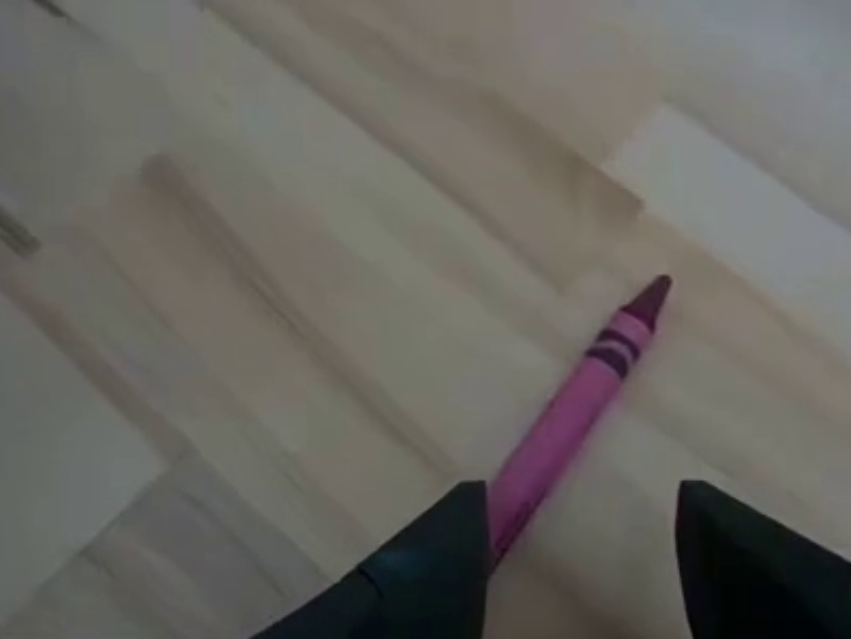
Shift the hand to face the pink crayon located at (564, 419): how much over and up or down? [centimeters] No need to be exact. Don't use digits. Left zero centimetres, up one centimetre
